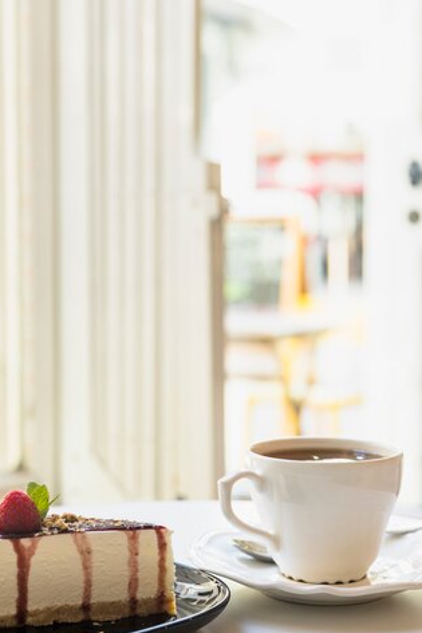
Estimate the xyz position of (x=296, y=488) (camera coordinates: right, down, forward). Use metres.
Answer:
(0.06, 0.11, 0.69)

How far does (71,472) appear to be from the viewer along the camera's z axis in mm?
2396

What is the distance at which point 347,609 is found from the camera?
707mm

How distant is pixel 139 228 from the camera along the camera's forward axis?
7.81 feet

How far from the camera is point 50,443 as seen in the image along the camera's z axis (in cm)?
238

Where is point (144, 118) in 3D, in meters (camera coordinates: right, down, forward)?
(-0.15, -0.45, 2.36)

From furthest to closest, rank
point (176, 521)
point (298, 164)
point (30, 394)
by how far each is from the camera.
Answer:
1. point (298, 164)
2. point (30, 394)
3. point (176, 521)

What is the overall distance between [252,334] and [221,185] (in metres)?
1.52

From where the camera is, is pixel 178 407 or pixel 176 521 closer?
pixel 176 521

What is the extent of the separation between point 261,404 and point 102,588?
4.07 metres

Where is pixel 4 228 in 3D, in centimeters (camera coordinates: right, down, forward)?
(-45, -19, 229)

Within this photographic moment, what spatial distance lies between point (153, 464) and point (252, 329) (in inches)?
57.3

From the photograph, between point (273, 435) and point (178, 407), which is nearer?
point (178, 407)

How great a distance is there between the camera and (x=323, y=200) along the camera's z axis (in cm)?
833

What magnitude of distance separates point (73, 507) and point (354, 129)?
7.15m

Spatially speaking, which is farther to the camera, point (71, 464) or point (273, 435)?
point (273, 435)

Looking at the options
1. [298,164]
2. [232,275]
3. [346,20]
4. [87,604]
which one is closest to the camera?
[87,604]

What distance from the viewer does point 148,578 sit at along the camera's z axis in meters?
0.66

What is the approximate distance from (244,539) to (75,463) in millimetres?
1629

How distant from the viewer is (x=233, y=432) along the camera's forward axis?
4.42 m

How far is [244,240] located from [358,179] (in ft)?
7.27

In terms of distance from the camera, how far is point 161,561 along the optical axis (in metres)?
0.67

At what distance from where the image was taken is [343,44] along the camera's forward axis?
704 cm
